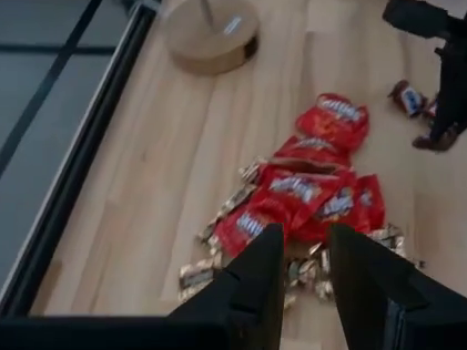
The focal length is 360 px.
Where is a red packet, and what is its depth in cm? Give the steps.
Location: (334, 122)
Edges: (308, 108), (367, 132)
Apparent span = √((367 - 308)² + (132 - 108)²) = 64 px
Real span ≈ 7.6 cm
Distance = focal length × real span / apparent span = 360 × 7.6 / 64 = 42.8 cm
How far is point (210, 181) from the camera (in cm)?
42.1
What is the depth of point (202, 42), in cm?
49.4
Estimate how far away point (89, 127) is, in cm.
45.8
